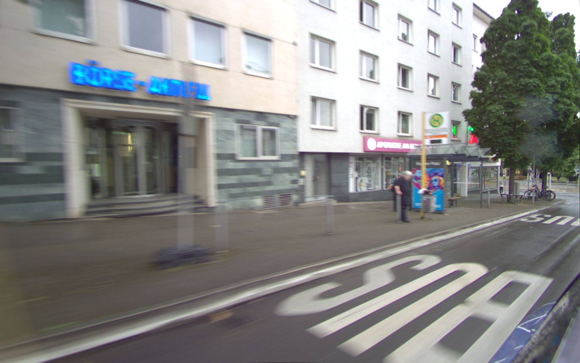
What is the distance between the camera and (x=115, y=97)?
8674 millimetres

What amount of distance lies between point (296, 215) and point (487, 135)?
14794mm

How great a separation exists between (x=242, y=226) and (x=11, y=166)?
5.84 meters

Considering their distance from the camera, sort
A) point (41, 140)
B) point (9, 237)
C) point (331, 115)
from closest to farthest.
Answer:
point (9, 237), point (41, 140), point (331, 115)

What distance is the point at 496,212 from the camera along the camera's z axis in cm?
1218

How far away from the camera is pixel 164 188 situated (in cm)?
1185

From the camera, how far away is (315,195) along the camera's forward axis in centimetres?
1432

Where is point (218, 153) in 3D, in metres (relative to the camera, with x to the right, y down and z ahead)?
(-2.40, -0.83, 10.65)

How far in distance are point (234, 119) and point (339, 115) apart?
5.61 meters

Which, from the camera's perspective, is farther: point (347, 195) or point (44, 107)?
point (347, 195)

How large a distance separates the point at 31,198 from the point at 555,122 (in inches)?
937

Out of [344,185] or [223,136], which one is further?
[344,185]

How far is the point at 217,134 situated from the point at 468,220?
8854 millimetres

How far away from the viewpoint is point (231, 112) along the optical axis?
35.7 ft

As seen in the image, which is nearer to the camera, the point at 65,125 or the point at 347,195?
the point at 65,125

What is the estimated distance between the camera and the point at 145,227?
7543 millimetres

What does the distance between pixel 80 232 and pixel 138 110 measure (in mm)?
3893

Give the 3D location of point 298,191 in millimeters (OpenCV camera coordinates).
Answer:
(507, 558, 12892)

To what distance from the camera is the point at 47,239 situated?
19.8 ft

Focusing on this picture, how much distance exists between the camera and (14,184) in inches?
292

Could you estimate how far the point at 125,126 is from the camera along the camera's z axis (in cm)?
1025

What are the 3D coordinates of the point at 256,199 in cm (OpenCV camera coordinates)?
(-116, 81, 1165)

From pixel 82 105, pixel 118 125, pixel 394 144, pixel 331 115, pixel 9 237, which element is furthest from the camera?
pixel 394 144
